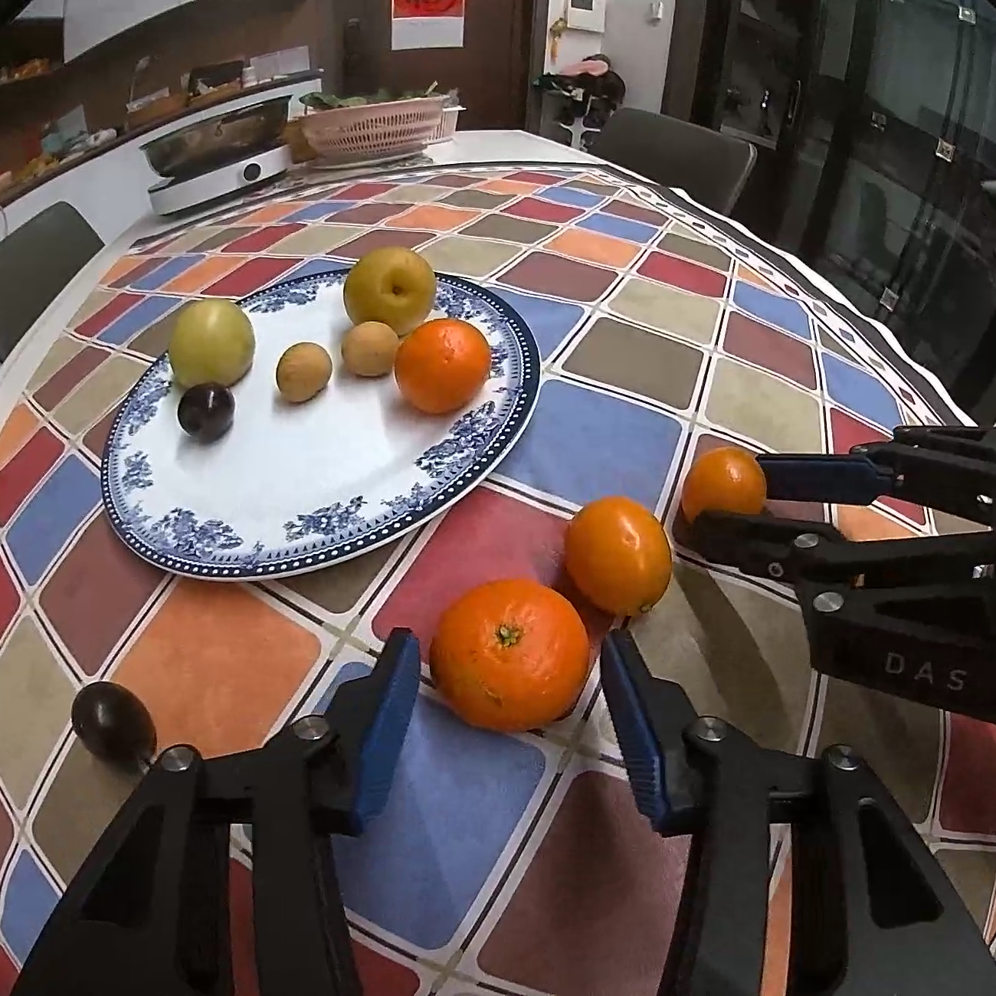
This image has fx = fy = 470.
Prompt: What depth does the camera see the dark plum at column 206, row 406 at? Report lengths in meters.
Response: About 0.168 m from the camera.

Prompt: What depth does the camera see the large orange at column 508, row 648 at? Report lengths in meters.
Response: About 0.106 m from the camera.

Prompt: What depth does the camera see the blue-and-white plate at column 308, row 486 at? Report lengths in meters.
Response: About 0.168 m from the camera.

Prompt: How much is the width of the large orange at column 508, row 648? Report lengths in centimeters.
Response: roughly 3.9 cm

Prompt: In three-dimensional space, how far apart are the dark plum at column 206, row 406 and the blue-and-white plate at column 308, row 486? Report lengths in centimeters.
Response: Close to 6.5 cm.

